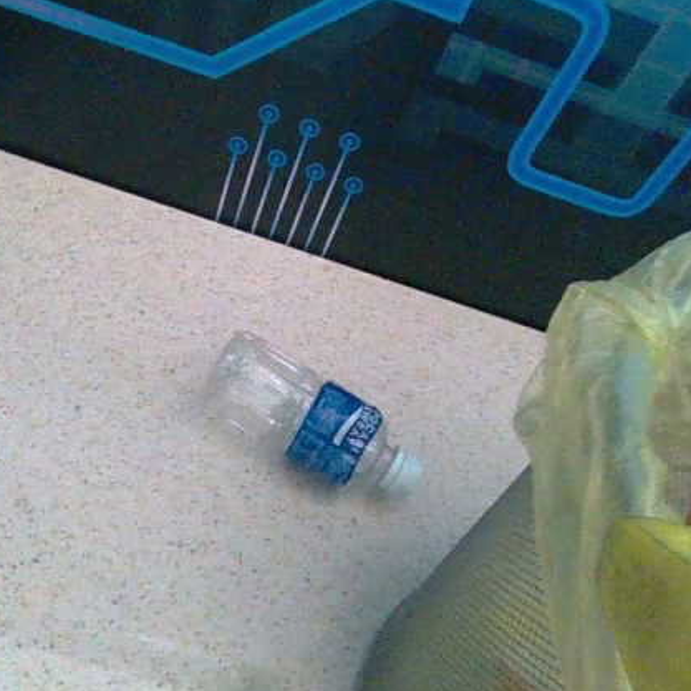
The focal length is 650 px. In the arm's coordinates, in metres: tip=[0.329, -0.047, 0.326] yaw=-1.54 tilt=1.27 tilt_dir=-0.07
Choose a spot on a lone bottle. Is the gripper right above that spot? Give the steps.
Lone bottle: pixel (307, 421)
Going straight down, the gripper lands: below the picture
Error right in the picture ≈ 0.099 m
Error up in the picture ≈ 0.213 m
Picture right, in the arm's axes = (cos(yaw), sin(yaw)) = (cos(-1.54), sin(-1.54)) = (0.031, -1.000)
Picture up, in the arm's axes = (-sin(yaw), cos(yaw)) = (1.000, 0.031)
Move = error right · picture right + error up · picture up = 0.099 · (0.031, -1.000) + 0.213 · (1.000, 0.031) = (0.216, -0.092) m
Goal = tip + move = (0.329, -0.047) + (0.216, -0.092) = (0.545, -0.139) m
Distance to move = √(0.216² + (-0.092)²) = 0.235 m
Lined up (within 0.02 m)? 0.235 ≥ 0.02, so no
